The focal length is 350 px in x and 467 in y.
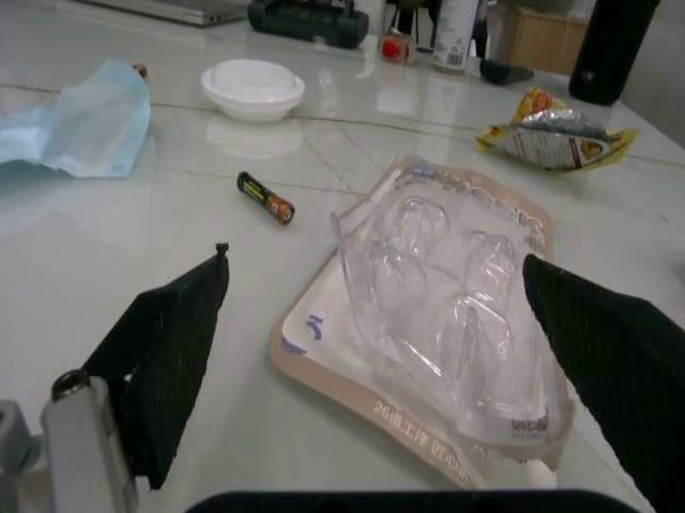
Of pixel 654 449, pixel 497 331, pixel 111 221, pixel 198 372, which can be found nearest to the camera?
pixel 654 449

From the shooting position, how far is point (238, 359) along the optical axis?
0.123 metres

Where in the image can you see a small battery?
(265, 198)

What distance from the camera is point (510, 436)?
0.104m

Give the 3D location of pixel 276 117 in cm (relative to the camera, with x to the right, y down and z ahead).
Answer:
(-5.3, -8.9, 28.9)

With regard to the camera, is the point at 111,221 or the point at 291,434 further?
the point at 111,221

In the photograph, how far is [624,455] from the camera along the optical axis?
79mm

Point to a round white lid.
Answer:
(254, 88)

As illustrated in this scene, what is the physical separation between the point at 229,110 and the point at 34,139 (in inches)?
5.06

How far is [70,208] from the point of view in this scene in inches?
6.85

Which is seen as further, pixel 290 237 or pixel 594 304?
pixel 290 237

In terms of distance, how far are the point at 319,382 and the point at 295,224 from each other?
0.088 m

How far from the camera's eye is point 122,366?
7.1 cm

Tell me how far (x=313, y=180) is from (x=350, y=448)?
14.5 cm

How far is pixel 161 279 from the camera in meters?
0.150

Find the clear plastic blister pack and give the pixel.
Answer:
[444,310]

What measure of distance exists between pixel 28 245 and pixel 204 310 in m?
0.113

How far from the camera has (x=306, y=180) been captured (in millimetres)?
223

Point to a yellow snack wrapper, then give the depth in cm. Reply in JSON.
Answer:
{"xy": [557, 134], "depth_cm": 27.0}

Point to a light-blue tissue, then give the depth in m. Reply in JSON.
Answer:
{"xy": [79, 129], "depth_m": 0.202}

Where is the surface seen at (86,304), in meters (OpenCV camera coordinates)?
(-0.098, 0.013, 0.132)

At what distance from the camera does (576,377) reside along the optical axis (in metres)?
0.094
